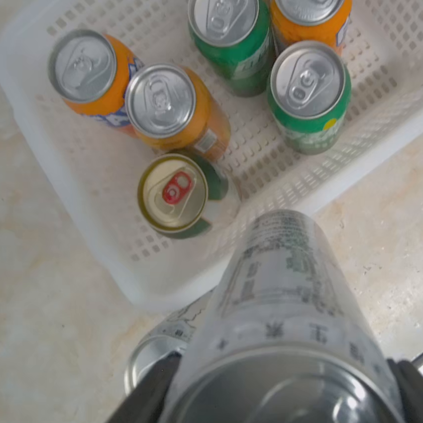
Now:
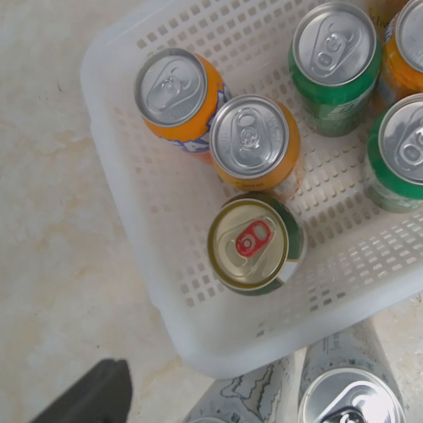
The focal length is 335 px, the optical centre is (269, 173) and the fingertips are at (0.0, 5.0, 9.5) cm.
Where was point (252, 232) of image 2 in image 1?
[175, 182]
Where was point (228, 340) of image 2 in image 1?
[173, 281]
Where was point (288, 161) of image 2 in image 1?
[200, 118]
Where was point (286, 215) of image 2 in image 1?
[203, 164]
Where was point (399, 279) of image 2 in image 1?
[307, 200]
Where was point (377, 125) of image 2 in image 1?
[269, 74]
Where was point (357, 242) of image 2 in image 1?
[283, 185]
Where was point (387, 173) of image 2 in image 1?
[284, 115]
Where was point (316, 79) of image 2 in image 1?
[213, 42]
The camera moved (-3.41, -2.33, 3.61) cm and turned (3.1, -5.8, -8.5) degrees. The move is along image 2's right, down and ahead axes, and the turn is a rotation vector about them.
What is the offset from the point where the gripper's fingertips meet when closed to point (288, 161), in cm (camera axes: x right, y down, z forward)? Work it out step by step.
Same point in image 1: (200, 118)
Lens distortion: small
Corrected for the turn = (200, 118) rotated by (-3.1, 5.8, 8.5) degrees = (242, 130)
Shift in x = 242 - 288 = -46 px
Pixels from centre = 242 - 269 = -27 px
Depth = (focal length * move right - pixels from centre * move ahead) / shift = (335 * (-3.41) - (-27) * 3.61) / (-46) = (-1142.35 - (-97.47)) / (-46) = -1044.88 / (-46) = 22.7 cm
Right of the camera = (x - centre x) * depth / focal length = (288 - 269) * 22.7 / 335 = 1.3 cm
Down from the camera = (y - centre y) * depth / focal length = (161 - 173) * 22.7 / 335 = -0.8 cm
From the fingertips = (right, down, depth) - fingertips = (1.3, -0.8, 22.7) - (0.0, 5.0, 9.5) = (1.3, -5.8, 13.2) cm
Between the fingers? no
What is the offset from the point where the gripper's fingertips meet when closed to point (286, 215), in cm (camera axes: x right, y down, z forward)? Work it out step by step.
Same point in image 1: (203, 164)
Lens distortion: small
Corrected for the turn = (203, 164) rotated by (-3.1, 5.8, 8.5) degrees = (238, 175)
Shift in x = 238 - 286 = -48 px
Pixels from centre = 238 - 269 = -31 px
Depth = (focal length * move right - pixels from centre * move ahead) / shift = (335 * (-3.41) - (-31) * 3.61) / (-48) = (-1142.35 - (-111.91)) / (-48) = -1030.44 / (-48) = 21.5 cm
Right of the camera: about 1.1 cm
Down from the camera: about 2.5 cm
From the fingertips = (right, down, depth) - fingertips = (1.1, 2.5, 21.5) - (0.0, 5.0, 9.5) = (1.1, -2.5, 12.0) cm
Between the fingers? no
